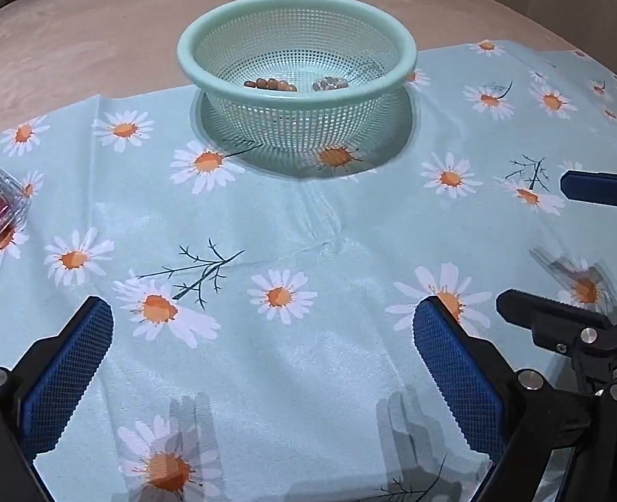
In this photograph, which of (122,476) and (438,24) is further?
(438,24)

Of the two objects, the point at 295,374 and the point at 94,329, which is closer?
the point at 94,329

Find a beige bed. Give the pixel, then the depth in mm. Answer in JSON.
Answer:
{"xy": [92, 30], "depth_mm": 466}

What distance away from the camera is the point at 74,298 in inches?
8.16

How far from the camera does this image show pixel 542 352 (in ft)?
0.687

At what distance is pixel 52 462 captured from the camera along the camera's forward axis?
15.0 centimetres

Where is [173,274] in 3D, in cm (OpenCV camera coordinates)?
(-8.5, 1.6, 23.0)

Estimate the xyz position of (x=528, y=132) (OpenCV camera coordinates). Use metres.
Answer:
(0.236, -0.113, 0.331)

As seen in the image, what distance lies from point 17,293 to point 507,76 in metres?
0.552

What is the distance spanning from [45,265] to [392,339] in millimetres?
238

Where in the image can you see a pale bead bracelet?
(331, 83)

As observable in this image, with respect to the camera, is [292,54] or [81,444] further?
[292,54]

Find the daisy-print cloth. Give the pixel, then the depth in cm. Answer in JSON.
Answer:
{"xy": [293, 237], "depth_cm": 25.7}

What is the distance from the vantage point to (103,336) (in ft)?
0.337

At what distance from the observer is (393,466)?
174 millimetres

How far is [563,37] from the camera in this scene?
0.874 metres

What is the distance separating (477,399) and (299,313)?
153mm

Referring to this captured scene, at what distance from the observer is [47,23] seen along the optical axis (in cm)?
52.0

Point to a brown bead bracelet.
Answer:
[270, 85]

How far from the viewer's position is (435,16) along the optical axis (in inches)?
19.75

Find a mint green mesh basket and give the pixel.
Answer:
[396, 51]

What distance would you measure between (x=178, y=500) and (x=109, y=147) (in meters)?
0.282
